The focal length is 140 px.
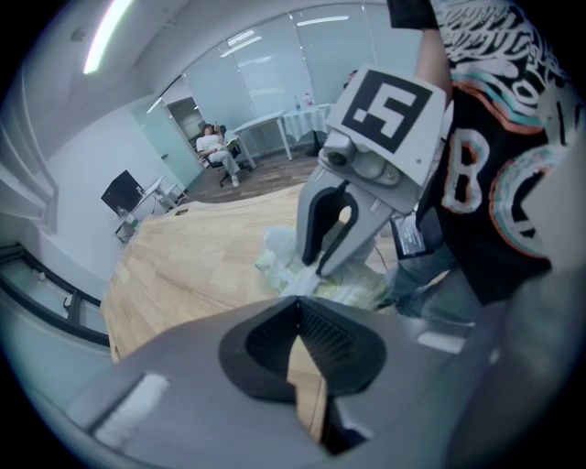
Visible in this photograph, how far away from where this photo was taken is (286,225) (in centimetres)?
30.9

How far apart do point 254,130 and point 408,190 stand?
3267 millimetres

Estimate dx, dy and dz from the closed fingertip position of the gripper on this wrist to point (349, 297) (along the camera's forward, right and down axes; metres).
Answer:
(0.023, 0.050, 0.019)

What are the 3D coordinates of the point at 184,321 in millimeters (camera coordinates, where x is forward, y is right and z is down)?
(222, -244, 204)

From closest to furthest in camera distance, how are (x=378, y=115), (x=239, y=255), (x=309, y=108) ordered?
(x=378, y=115), (x=239, y=255), (x=309, y=108)

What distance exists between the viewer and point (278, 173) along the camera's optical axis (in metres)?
2.156

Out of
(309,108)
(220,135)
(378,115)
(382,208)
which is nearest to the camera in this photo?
(378,115)

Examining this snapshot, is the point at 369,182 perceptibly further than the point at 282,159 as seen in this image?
No

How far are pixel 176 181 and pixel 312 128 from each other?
320.4 cm

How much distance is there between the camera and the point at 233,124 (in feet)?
7.864

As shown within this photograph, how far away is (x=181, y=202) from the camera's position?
264.0cm

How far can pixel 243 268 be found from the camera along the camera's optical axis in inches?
10.60

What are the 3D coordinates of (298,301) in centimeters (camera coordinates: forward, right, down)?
(10.7, 0.3, 6.0)

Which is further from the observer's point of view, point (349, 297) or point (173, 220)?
point (173, 220)

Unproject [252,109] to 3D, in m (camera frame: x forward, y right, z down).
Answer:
(2.134, -0.841, -2.385)

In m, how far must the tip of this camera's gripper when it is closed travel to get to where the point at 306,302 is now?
0.009

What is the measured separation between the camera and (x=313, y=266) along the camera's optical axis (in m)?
0.161

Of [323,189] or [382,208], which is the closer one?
[382,208]

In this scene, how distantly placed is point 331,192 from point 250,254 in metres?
0.221

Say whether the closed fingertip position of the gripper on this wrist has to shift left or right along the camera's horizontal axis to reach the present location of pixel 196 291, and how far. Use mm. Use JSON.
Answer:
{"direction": "left", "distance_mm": 236}

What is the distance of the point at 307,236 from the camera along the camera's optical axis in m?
0.155

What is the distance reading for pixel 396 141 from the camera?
63 millimetres

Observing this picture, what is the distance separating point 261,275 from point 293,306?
0.163 metres

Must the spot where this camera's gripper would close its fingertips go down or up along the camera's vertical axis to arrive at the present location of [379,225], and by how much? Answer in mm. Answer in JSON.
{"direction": "up", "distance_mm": 57}

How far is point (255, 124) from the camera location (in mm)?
1867

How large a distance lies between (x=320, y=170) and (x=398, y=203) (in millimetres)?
86

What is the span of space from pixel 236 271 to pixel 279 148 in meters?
3.161
